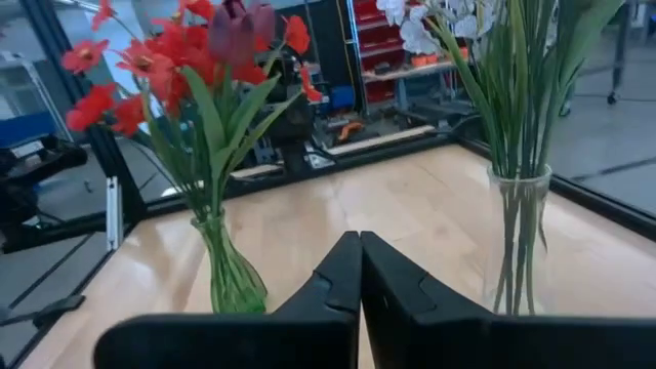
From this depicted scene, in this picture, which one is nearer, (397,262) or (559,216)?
(397,262)

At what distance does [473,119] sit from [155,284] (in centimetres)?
69.1

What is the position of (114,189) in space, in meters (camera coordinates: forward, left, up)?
(0.653, 0.431, -0.006)

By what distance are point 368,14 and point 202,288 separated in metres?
3.716

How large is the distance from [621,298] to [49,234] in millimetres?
950

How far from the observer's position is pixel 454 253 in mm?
404

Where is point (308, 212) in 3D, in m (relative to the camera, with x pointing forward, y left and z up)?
(0.587, 0.039, -0.048)

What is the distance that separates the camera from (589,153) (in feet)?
7.857

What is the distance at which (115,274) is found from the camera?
51.8cm

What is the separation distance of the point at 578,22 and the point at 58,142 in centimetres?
105.3

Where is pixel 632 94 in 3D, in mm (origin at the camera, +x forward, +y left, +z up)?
(3226, -2998, 901)

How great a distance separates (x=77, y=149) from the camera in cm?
87.8

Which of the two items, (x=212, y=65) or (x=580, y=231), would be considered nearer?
(x=212, y=65)

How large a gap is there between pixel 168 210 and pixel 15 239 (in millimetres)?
309

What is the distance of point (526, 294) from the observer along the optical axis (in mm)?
278

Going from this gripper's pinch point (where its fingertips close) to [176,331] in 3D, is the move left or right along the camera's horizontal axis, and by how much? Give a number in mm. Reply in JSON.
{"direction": "left", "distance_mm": 26}

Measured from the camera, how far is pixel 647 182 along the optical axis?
191.0 centimetres

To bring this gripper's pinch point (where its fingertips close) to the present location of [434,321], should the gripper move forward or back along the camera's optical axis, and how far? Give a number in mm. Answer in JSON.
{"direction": "back", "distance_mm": 55}

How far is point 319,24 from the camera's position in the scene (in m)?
3.542

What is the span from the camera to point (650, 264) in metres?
0.327

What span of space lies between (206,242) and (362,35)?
12.110ft

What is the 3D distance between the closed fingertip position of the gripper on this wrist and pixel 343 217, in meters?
0.434

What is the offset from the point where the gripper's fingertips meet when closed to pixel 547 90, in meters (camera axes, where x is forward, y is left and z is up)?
(0.122, -0.144, 0.086)

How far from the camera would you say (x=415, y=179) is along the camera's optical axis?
62.2 centimetres

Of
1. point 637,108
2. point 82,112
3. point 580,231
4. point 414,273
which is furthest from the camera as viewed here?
point 637,108

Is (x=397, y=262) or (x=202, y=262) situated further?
(x=202, y=262)

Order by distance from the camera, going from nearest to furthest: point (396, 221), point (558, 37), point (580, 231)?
point (558, 37)
point (580, 231)
point (396, 221)
